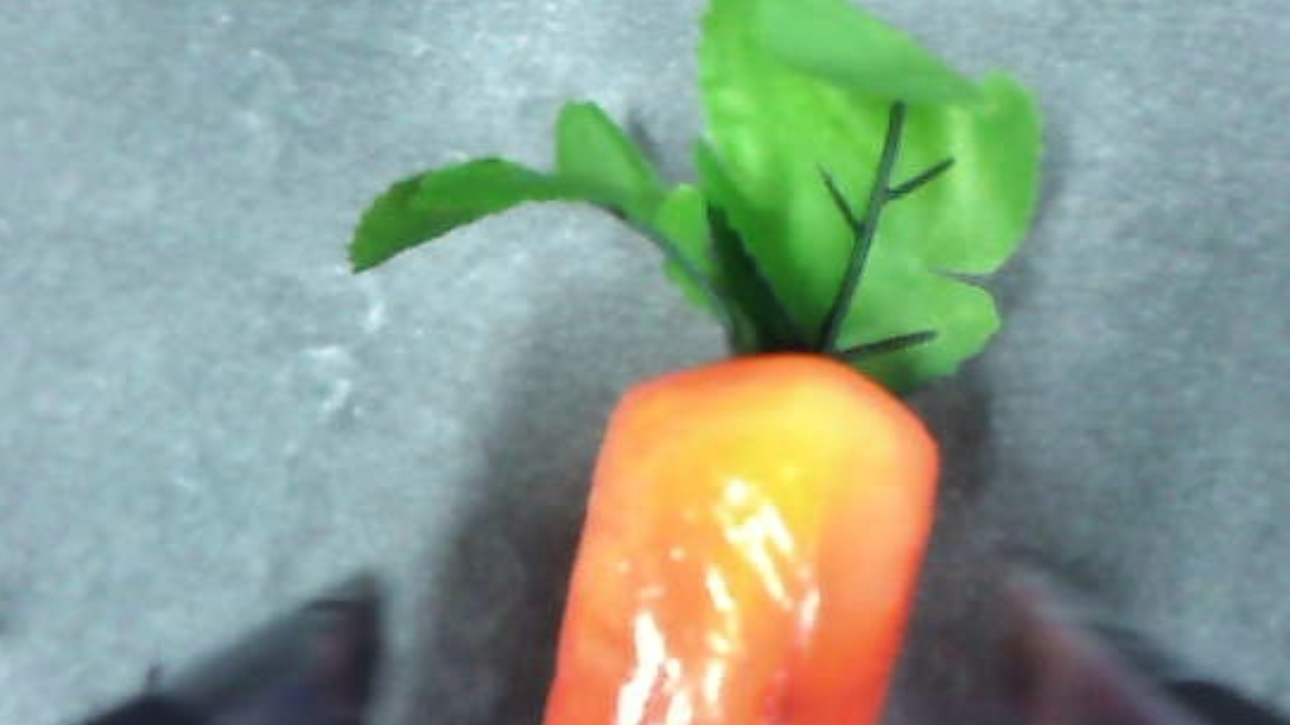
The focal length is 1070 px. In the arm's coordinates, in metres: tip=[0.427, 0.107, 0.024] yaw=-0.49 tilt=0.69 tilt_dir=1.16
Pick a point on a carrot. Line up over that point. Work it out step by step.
Carrot: pixel (728, 609)
Going straight down, the gripper lands at: (697, 595)
Error right in the picture ≈ 0.005 m
Error up in the picture ≈ -0.005 m
Picture right, in the arm's axes = (cos(yaw), sin(yaw)) = (cos(-0.49), sin(-0.49)) = (0.882, -0.471)
Picture up, in the arm's axes = (-sin(yaw), cos(yaw)) = (0.471, 0.882)
Move = error right · picture right + error up · picture up = 0.005 · (0.882, -0.471) + (-0.005) · (0.471, 0.882) = (0.002, -0.007) m
Target = tip + move = (0.427, 0.107) + (0.002, -0.007) = (0.429, 0.100) m
Length of the move = √(0.002² + (-0.007)²) = 0.007 m
Lined up already (within 0.02 m)? 0.007 < 0.02, so yes
